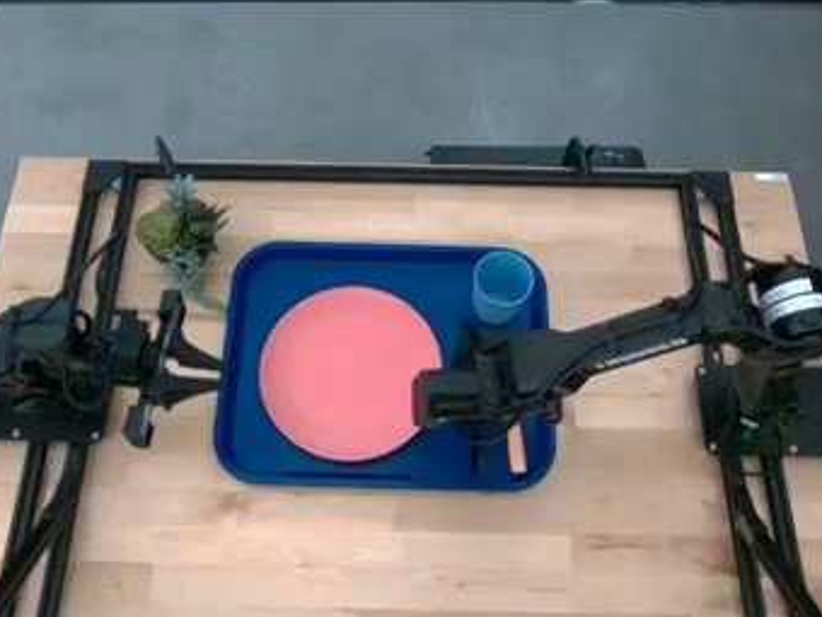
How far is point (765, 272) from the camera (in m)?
0.715
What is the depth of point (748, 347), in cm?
69.5
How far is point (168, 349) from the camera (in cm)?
89.0
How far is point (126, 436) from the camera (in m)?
0.823
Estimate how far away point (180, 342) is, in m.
0.881
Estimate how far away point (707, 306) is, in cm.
68.2
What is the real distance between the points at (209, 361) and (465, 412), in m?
0.299
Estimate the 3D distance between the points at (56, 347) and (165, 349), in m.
0.125
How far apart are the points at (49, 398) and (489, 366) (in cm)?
52.4
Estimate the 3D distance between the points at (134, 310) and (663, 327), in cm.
54.3
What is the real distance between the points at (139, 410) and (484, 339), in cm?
40.6
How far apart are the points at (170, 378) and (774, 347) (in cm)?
61.4
